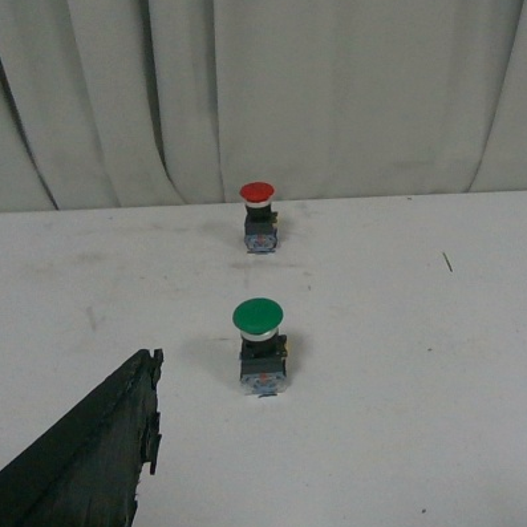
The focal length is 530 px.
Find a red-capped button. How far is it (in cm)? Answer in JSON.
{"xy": [256, 193], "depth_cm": 57.6}
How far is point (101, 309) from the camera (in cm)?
52.5
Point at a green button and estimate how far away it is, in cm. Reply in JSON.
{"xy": [256, 316], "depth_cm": 39.5}
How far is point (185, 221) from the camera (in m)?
0.68
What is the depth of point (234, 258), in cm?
59.7
